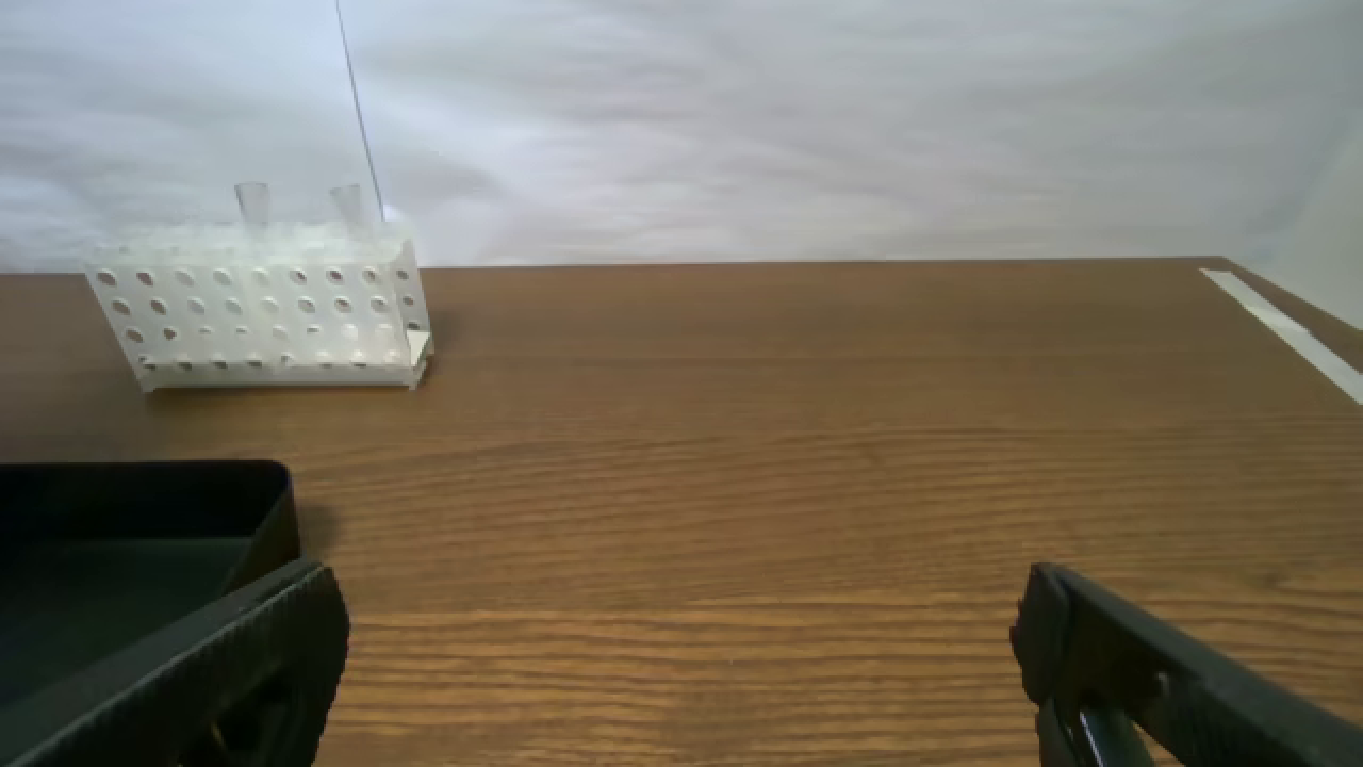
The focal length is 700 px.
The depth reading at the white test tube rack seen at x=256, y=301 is four hundred nineteen millimetres.
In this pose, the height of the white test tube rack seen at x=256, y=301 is ninety millimetres.
